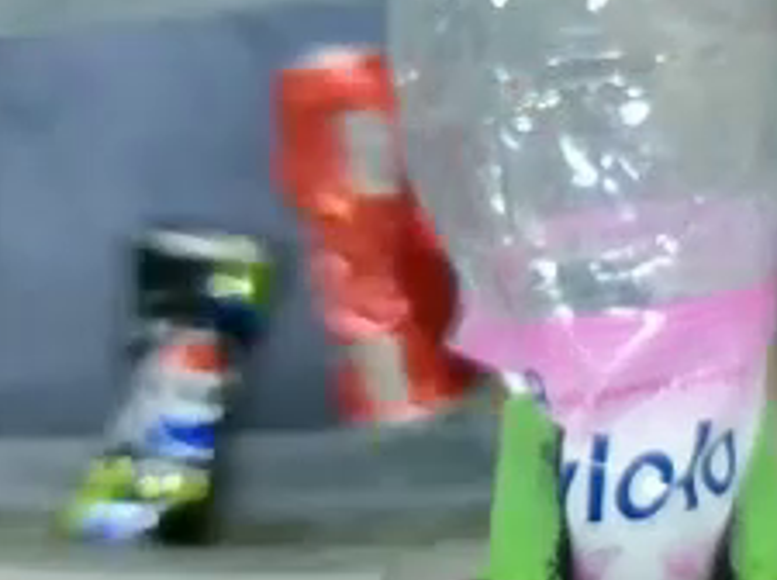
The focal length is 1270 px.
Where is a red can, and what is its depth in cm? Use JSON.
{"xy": [381, 271], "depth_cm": 40.6}
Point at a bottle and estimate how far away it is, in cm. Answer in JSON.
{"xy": [595, 63], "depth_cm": 12.0}
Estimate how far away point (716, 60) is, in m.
0.120
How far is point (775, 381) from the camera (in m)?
0.463
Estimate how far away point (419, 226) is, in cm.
41.9
